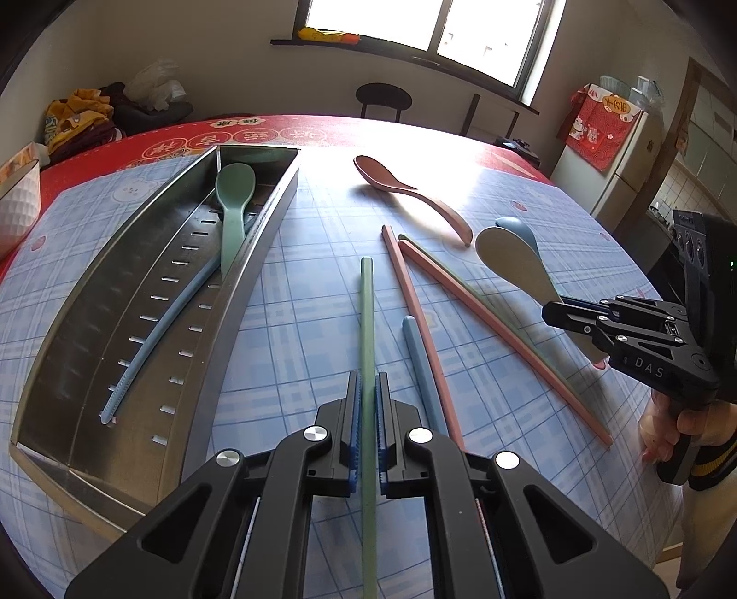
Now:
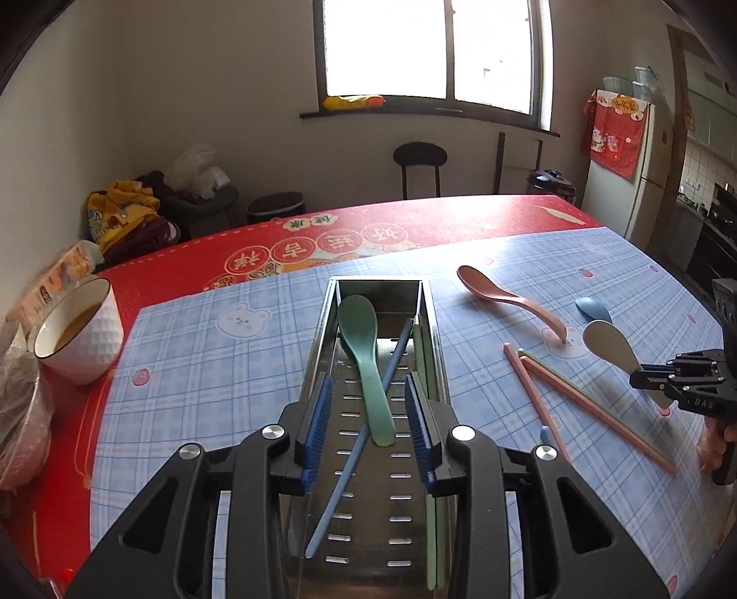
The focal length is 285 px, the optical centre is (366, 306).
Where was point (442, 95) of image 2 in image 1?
[424, 47]
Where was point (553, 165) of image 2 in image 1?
[525, 137]
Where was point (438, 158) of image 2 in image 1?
[402, 102]
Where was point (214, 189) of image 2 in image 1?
[169, 101]
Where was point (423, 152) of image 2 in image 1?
[387, 93]
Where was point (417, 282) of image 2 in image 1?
[295, 151]
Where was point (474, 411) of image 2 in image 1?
[316, 279]
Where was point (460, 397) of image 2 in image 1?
[304, 262]
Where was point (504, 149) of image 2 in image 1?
[475, 110]
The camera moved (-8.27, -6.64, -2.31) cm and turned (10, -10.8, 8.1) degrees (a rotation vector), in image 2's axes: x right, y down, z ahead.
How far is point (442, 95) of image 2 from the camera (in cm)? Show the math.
In image 1: (424, 47)
Lens distortion: too large to triangulate
Estimated depth ≈ 114.5 cm
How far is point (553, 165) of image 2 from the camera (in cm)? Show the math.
In image 1: (525, 137)
Lens distortion: too large to triangulate
Estimated depth ≈ 139.6 cm
